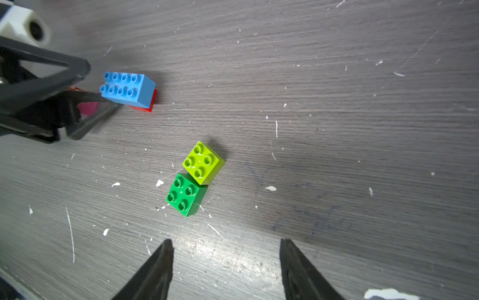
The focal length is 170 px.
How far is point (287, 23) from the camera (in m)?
0.184
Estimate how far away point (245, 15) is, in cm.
20.4
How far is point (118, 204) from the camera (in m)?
0.230
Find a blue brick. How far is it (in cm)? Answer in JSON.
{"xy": [128, 89], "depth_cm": 19.4}
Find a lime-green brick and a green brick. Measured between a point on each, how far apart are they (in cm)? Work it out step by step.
Lime-green brick: pixel (203, 163), depth: about 16.9 cm
Green brick: pixel (187, 192), depth: about 17.4 cm
Offset in the image plane: about 3.3 cm
Depth offset = 17.4 - 16.9 = 0.5 cm
Straight-line distance = sqrt(offset in the image plane^2 + depth offset^2) = sqrt(3.3^2 + 0.5^2) = 3.3 cm
